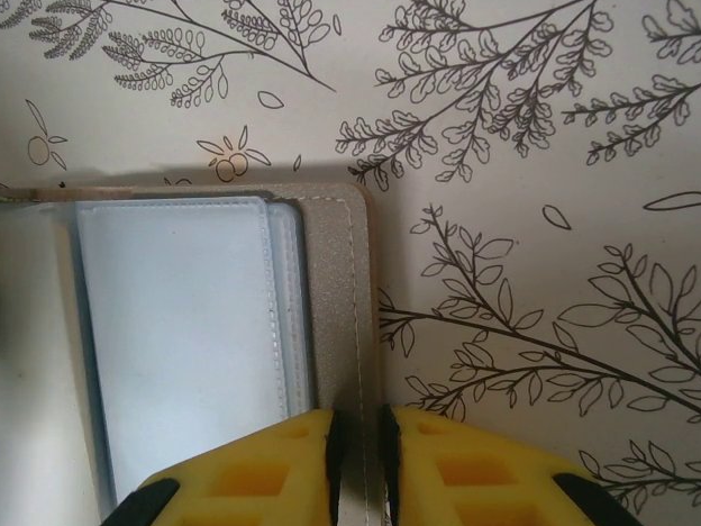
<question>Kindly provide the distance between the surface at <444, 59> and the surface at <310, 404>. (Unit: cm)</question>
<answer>Somewhere around 7.3 cm.</answer>
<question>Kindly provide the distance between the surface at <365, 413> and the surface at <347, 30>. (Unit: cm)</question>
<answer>Somewhere around 7.6 cm.</answer>
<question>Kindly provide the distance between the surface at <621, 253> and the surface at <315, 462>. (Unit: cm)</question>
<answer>Somewhere around 6.1 cm.</answer>
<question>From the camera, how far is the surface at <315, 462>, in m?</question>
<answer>The depth is 0.069 m.</answer>
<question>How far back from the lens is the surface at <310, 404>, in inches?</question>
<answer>Roughly 3.7 in.</answer>
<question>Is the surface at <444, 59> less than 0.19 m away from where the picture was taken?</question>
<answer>Yes</answer>
